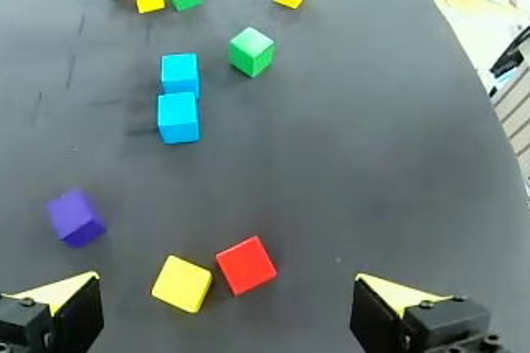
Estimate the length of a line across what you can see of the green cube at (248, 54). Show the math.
True size ≈ 4.0 cm
Edges: (236, 67), (266, 37)
Size in the image = √((266 - 236)² + (67 - 37)²) = 42 px
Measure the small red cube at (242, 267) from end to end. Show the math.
True size ≈ 3.0 cm
Edges: (224, 276), (266, 256)
Size in the image = √((266 - 224)² + (276 - 256)²) = 47 px
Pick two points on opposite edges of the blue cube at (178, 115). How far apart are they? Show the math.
True size ≈ 4.0 cm
Edges: (178, 93), (178, 142)
Size in the image = 142 - 93 = 49 px
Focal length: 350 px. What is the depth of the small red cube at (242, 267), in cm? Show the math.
Distance from the camera = focal length · true size / size in the image = 350 · 3.0 / 47 = 22.3 cm
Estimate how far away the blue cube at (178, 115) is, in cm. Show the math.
Distance from the camera = focal length · true size / size in the image = 350 · 4.0 / 49 = 28.6 cm
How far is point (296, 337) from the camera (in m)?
0.22
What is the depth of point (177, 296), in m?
0.21
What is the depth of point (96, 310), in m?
0.10
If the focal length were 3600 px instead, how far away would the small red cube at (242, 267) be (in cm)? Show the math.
Distance from the camera = focal length · true size / size in the image = 3600 · 3.0 / 47 = 229.8 cm
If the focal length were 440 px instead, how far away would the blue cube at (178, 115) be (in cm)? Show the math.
Distance from the camera = focal length · true size / size in the image = 440 · 4.0 / 49 = 35.9 cm
